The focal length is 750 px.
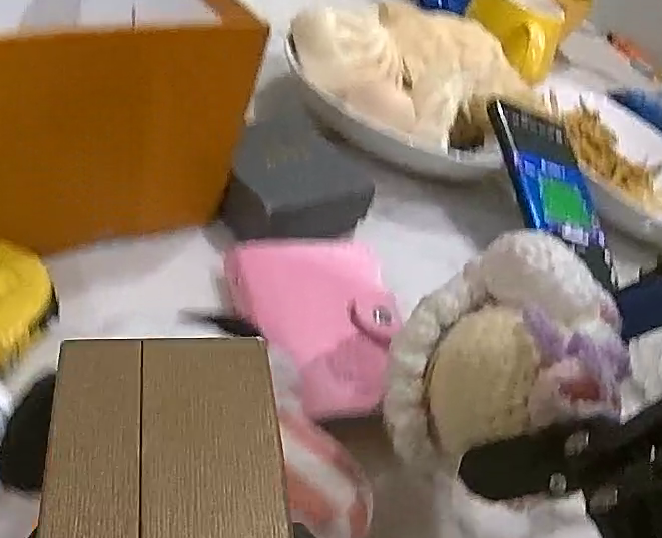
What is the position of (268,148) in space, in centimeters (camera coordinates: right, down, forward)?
(-2.8, -5.7, 35.4)

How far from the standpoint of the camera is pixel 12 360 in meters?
0.254

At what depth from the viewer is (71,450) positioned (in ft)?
0.379

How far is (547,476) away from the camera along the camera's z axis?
18.5 centimetres

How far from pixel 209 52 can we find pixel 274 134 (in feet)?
0.345

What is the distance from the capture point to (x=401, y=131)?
1.381ft

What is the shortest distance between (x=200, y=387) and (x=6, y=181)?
0.536 feet

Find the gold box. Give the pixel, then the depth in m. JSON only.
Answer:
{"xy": [167, 494], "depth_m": 0.113}

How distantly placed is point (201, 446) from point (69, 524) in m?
0.026

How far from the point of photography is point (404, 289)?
37.6cm

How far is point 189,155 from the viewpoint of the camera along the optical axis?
0.958 feet

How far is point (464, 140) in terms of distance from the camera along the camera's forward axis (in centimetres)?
43.8

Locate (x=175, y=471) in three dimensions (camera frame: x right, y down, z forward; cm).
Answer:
(-2.5, 3.2, 11.6)

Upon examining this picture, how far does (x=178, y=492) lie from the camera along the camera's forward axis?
113 millimetres
